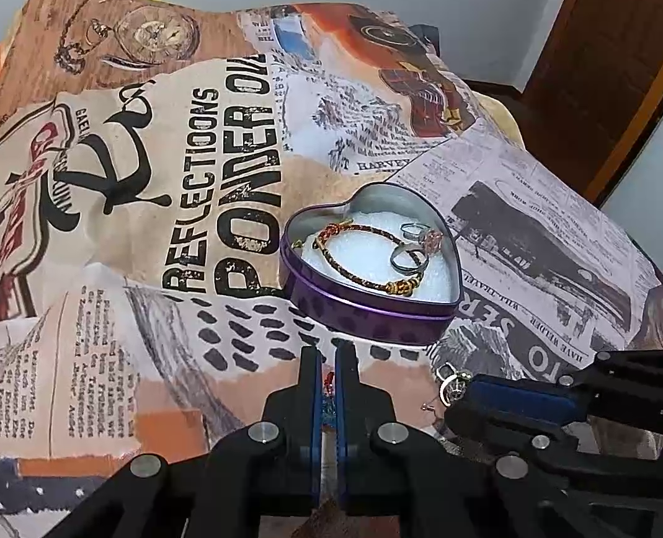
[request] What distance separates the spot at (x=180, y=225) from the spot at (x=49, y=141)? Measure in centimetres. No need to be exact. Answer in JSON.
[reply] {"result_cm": 24}
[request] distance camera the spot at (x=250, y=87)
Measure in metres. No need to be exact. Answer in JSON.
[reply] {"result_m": 0.31}
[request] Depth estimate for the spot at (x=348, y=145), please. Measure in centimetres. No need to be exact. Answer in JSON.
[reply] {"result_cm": 29}
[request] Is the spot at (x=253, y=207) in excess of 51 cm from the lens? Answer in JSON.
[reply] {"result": false}
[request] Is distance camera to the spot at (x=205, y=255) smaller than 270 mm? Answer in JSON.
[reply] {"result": true}
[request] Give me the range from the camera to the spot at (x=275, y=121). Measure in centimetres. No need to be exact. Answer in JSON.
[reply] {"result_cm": 29}
